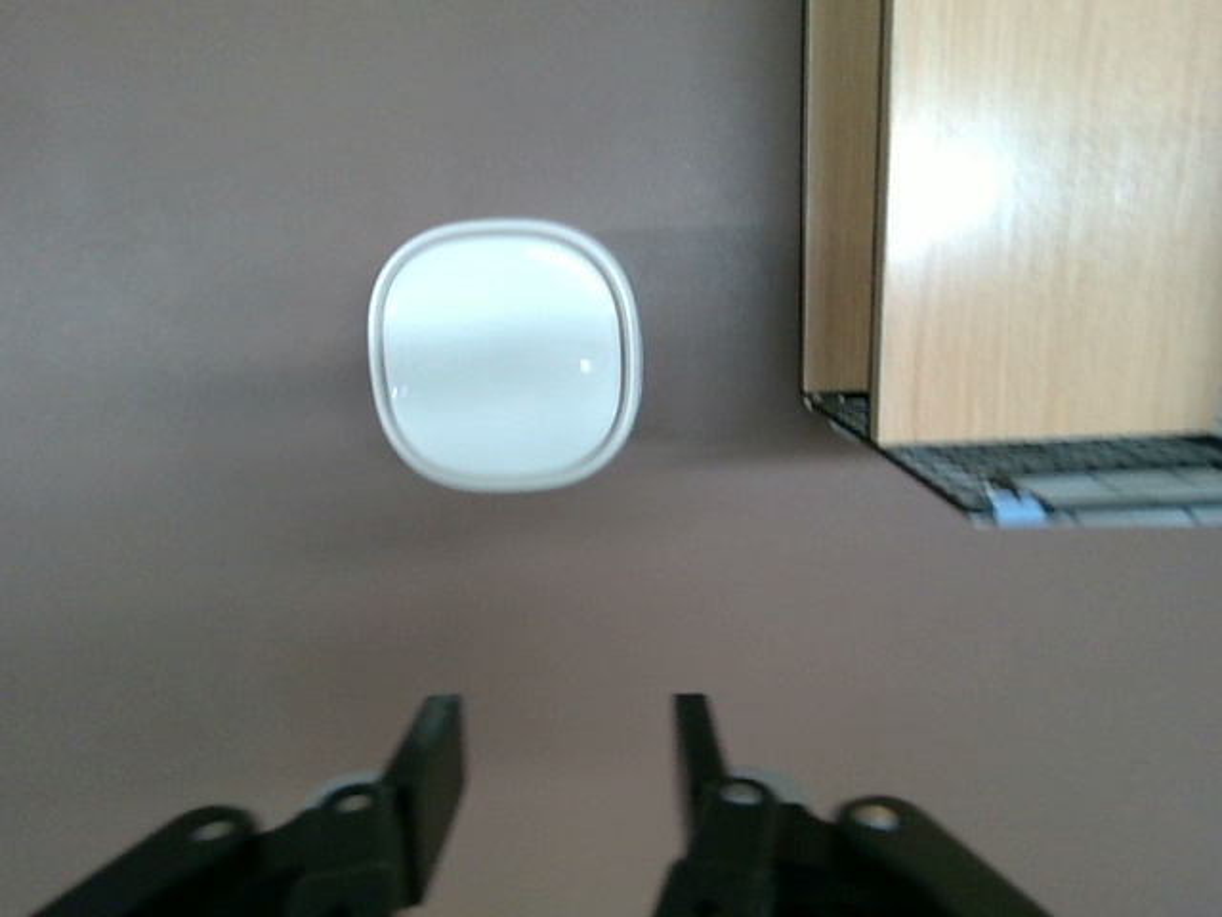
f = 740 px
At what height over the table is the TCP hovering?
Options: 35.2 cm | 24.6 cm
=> 35.2 cm
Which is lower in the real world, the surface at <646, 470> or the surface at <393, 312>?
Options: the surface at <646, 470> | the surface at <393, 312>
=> the surface at <646, 470>
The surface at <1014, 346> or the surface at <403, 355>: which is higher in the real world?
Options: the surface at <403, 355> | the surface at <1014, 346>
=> the surface at <1014, 346>
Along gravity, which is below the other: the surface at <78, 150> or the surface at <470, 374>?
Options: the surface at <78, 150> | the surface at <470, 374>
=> the surface at <78, 150>
